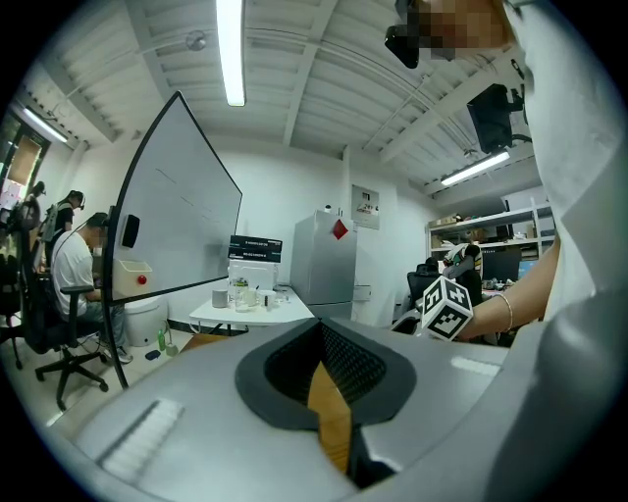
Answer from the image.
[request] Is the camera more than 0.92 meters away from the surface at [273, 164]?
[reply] Yes
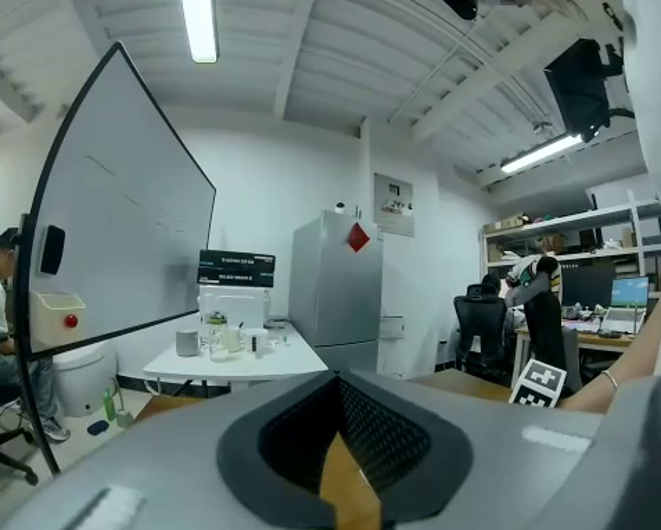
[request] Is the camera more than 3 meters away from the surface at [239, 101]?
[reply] No
